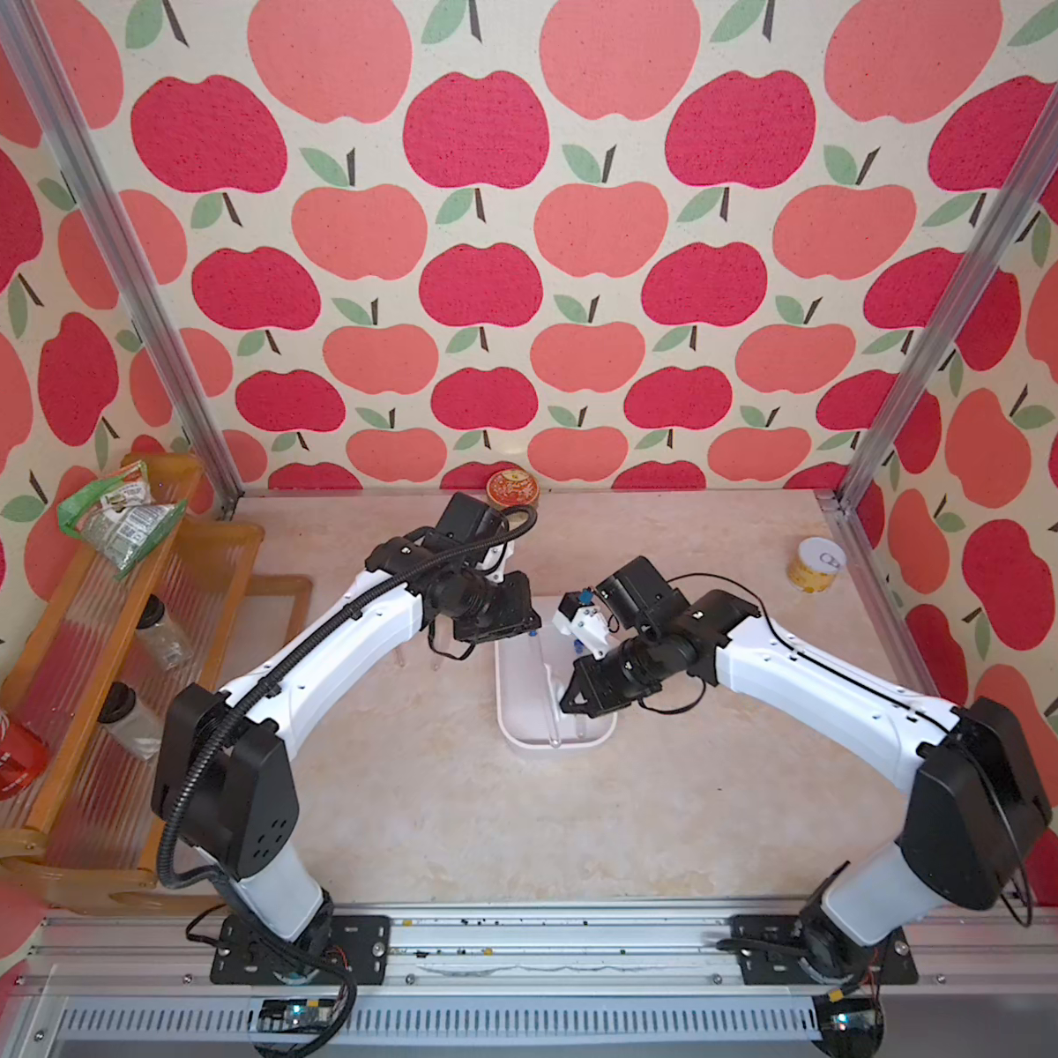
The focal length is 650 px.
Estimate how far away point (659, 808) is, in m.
0.863
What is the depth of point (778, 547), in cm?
115.2
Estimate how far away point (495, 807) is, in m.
0.869
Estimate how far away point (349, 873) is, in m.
0.811
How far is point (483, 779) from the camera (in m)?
0.888
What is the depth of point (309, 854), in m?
0.822
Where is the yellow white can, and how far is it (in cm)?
(816, 562), 105.3 cm
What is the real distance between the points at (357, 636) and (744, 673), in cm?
33.6
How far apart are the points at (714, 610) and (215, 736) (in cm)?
43.8
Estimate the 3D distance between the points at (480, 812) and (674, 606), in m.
0.408
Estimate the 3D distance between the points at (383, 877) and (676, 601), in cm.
50.7
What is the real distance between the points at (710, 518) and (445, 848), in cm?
73.3
